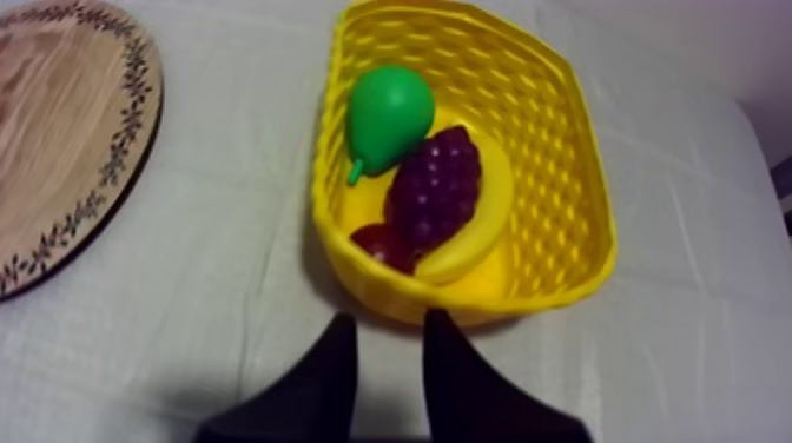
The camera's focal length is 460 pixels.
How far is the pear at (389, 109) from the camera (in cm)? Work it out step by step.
Actual size ~ 7.5 cm
Opposite edges: (389, 65), (389, 169)
Size in the image = 169 - 65 = 104 px
Depth = focal length * actual size / size in the image = 460 * 7.5 / 104 = 33.2 cm
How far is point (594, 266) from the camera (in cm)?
25.6
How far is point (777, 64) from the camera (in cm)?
54.4
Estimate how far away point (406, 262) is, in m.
0.282
